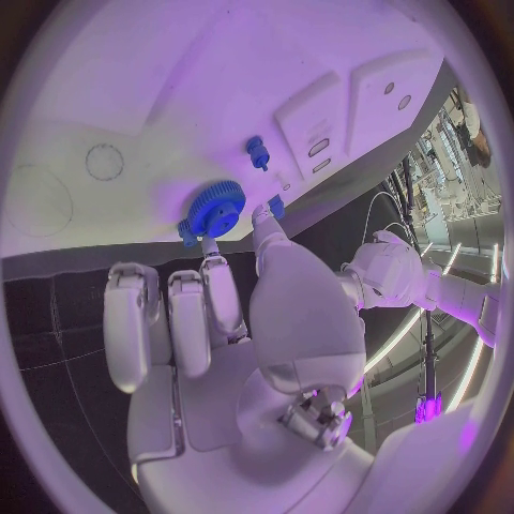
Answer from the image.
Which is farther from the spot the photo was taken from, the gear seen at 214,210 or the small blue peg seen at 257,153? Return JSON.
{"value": "gear"}

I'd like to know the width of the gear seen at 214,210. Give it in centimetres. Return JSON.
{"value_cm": 4}

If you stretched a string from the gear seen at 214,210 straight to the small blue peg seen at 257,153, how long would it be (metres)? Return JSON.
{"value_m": 0.06}

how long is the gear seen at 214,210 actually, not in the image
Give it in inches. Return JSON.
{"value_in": 2}

